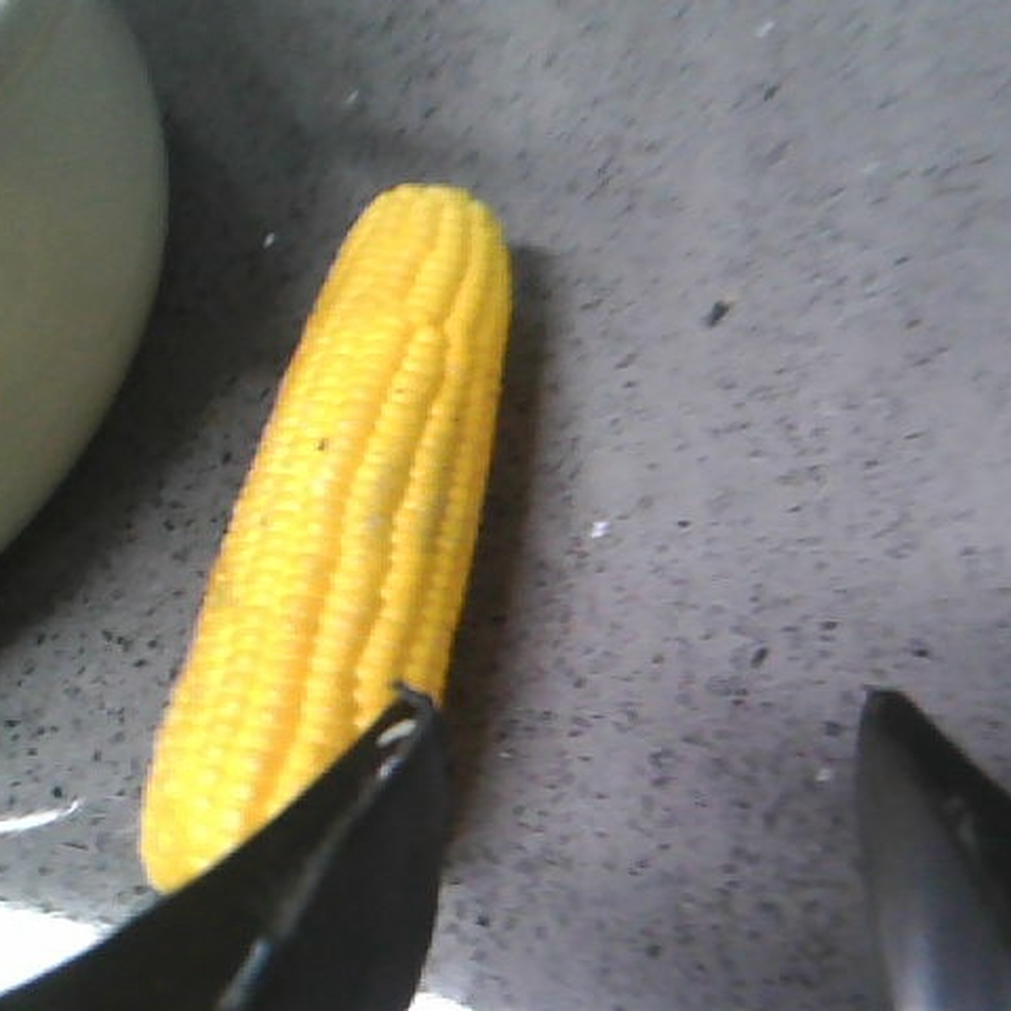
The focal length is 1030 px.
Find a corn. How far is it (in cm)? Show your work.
Position in the image: (338, 580)
Endpoints: (233, 514), (461, 589)
Span in pixels = sqrt((461 - 233)**2 + (589 - 514)**2) = 240 px
Real span ~ 4.5 cm
Depth = focal length * real span / span in pixels = 1030 * 4.5 / 240 = 19.3 cm
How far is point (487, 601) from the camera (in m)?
0.229
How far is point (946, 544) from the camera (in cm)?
23.0
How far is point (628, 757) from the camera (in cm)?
21.6
